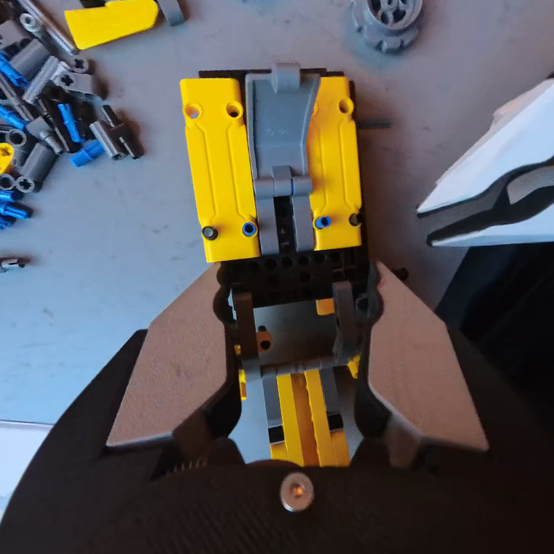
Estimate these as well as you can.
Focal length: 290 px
Operator: What's the z-distance of the spot at pixel (2, 8) from the camera? Round it.
Robot: Approximately 14 cm.
Operator: I want to know how far the spot at pixel (284, 450) is from the camera. Round it.
Robot: It's about 13 cm away.
Operator: Give me the depth of the spot at pixel (416, 340). Round it.
Robot: Maybe 8 cm.
Operator: Looking at this photo, what's the depth of the spot at pixel (241, 126)? Round it.
Robot: About 12 cm from the camera.
Operator: What's the straight distance from the spot at pixel (241, 126) over to the spot at pixel (416, 340)? Round it.
Robot: They're about 11 cm apart.
